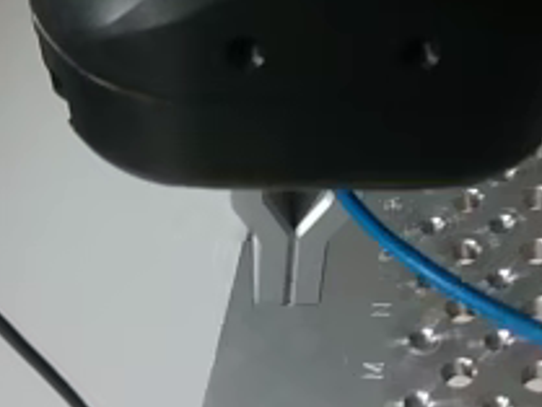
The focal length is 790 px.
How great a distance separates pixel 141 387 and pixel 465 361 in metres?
0.891

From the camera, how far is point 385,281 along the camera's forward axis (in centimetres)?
24.1

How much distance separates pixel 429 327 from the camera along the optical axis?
22.7cm

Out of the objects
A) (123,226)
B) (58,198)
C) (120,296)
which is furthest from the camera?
(58,198)

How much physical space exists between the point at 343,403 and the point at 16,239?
1171mm

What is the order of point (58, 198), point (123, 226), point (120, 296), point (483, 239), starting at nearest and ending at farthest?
1. point (483, 239)
2. point (120, 296)
3. point (123, 226)
4. point (58, 198)

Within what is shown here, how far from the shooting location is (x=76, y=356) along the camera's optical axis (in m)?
1.114

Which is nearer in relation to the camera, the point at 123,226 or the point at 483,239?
the point at 483,239

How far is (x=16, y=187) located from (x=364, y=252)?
1.236 m

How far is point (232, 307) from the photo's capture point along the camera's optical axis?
0.818 feet

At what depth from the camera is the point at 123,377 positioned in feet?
3.515

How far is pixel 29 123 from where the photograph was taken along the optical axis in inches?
59.02

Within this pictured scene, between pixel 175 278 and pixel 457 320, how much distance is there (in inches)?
37.54

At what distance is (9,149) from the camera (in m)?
1.465

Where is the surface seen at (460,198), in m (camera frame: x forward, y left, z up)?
(0.253, -0.060, 0.001)

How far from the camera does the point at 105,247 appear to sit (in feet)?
4.052

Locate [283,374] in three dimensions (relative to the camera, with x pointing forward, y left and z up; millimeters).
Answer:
(229, -4, -50)

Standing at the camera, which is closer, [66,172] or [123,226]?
[123,226]

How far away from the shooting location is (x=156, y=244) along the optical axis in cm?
121.2

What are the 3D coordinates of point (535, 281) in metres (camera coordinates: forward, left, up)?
(0.227, -0.075, -0.022)

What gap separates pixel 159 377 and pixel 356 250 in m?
0.854

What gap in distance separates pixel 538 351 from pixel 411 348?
0.110 ft
